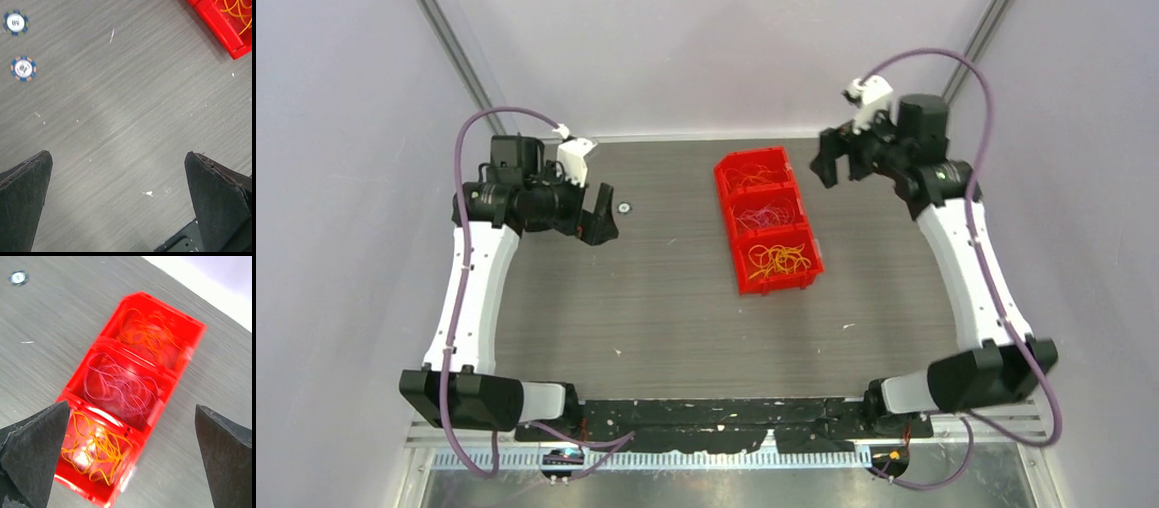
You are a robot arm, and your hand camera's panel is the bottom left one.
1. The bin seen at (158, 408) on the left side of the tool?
No.
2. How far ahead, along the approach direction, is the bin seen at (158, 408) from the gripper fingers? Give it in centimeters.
Approx. 12.7 cm.
